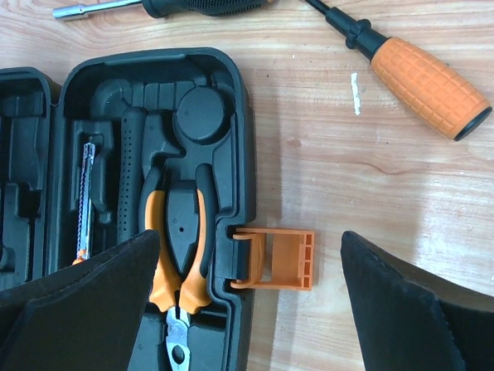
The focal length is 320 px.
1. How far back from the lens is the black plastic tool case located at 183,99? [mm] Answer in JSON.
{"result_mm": 212}
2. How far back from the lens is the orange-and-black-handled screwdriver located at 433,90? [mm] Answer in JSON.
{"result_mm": 158}
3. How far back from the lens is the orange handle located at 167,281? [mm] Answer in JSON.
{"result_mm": 202}
